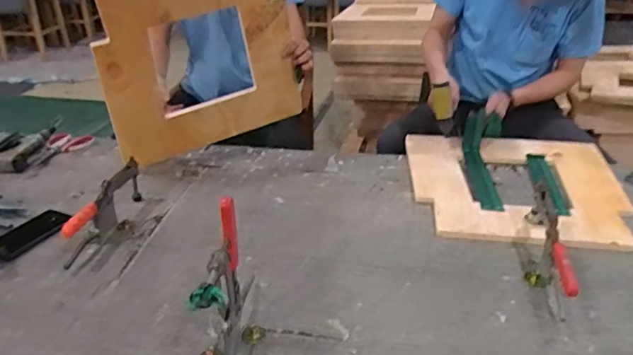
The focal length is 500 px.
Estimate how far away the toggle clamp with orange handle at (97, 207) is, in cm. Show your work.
Edges: (132, 157), (65, 269)
Physical span ≈ 26.4 cm
Span in pixels = sqrt((132 - 65)^2 + (269 - 157)^2) = 131 px
Depth = focal length * physical span / span in pixels = 500 * 26.4 / 131 = 100.8 cm
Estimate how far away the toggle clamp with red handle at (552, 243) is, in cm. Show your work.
Edges: (541, 181), (563, 321)
Physical span ≈ 25.1 cm
Span in pixels = sqrt((563 - 541)^2 + (321 - 181)^2) = 142 px
Depth = focal length * physical span / span in pixels = 500 * 25.1 / 142 = 88.4 cm
